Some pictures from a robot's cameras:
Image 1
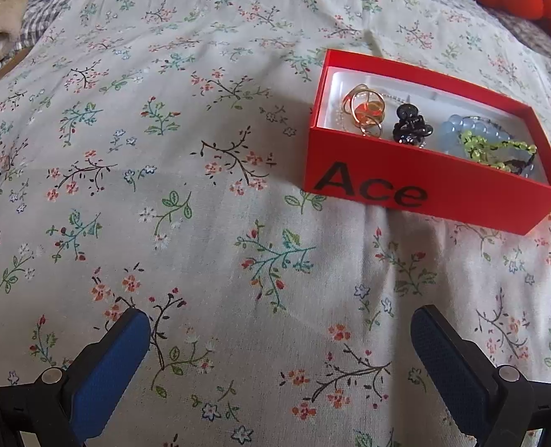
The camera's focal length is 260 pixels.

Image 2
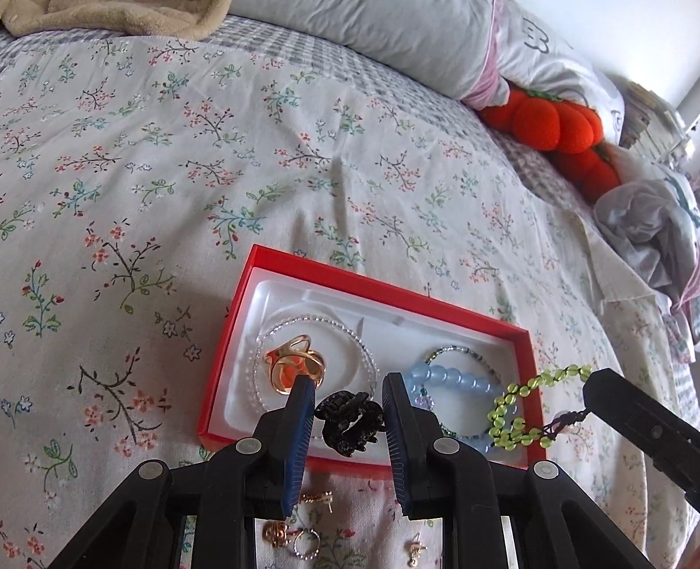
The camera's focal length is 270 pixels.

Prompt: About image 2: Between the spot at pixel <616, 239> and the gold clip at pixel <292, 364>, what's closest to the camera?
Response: gold clip at pixel <292, 364>

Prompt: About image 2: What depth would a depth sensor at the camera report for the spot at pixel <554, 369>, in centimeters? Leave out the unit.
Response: 28.0

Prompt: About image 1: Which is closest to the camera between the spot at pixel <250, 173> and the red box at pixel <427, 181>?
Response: red box at pixel <427, 181>

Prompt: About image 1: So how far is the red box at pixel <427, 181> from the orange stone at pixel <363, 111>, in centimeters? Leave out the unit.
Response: 6.3

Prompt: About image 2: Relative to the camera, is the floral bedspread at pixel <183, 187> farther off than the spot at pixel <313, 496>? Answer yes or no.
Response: yes

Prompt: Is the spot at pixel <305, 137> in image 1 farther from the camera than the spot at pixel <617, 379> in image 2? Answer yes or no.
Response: yes

